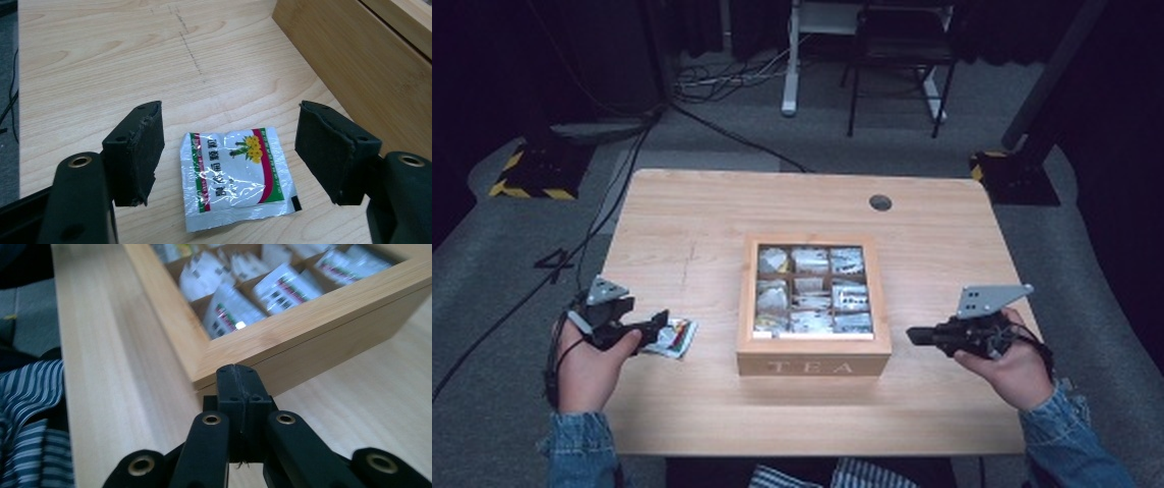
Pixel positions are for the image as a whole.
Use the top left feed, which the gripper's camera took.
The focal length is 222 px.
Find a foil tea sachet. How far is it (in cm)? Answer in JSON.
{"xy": [237, 176], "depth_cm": 15.9}
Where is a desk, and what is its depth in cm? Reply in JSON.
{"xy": [102, 61], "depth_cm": 20.8}
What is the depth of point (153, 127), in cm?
9.4
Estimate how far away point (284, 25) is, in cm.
25.2
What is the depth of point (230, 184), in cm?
15.6
